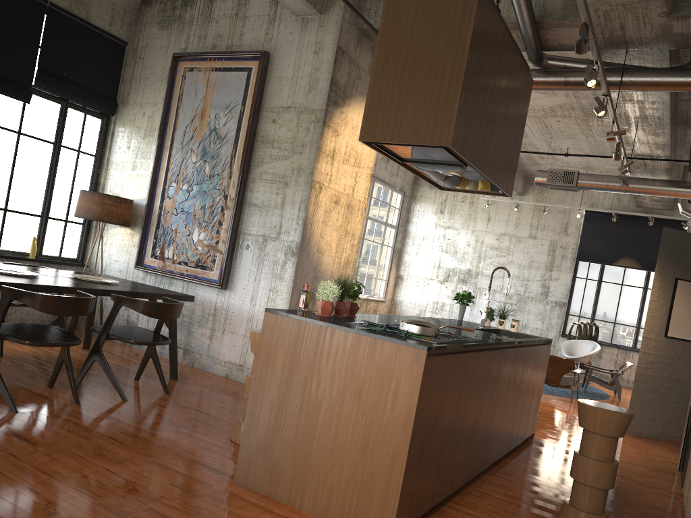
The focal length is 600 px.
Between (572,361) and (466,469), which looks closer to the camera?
(466,469)

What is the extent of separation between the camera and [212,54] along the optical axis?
804cm

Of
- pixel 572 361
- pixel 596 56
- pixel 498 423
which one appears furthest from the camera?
pixel 572 361

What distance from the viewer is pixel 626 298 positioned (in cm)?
1576

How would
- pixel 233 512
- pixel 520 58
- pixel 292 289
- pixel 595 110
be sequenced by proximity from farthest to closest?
1. pixel 292 289
2. pixel 595 110
3. pixel 520 58
4. pixel 233 512

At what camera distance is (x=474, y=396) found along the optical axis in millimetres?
4754

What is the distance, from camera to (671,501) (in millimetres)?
5807

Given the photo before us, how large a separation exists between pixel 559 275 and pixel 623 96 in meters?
8.95

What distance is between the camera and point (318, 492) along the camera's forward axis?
12.9 feet

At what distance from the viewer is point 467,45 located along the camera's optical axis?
3.74m

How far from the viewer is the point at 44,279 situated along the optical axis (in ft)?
19.2

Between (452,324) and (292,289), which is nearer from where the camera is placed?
(452,324)

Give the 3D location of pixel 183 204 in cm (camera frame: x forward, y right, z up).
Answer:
(819, -222, 101)

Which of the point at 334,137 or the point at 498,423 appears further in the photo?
the point at 334,137

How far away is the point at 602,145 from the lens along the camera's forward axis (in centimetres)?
1275

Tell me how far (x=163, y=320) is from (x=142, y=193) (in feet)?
9.61

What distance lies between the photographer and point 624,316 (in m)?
15.7

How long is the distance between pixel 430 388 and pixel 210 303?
4.71 metres

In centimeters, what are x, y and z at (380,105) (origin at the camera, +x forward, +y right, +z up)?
(400, 24, 116)

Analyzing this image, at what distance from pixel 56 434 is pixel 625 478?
5.55 meters

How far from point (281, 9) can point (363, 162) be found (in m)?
2.22

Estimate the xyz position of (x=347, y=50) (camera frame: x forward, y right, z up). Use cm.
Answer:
(748, 2, 284)

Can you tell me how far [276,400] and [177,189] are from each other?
4.97m
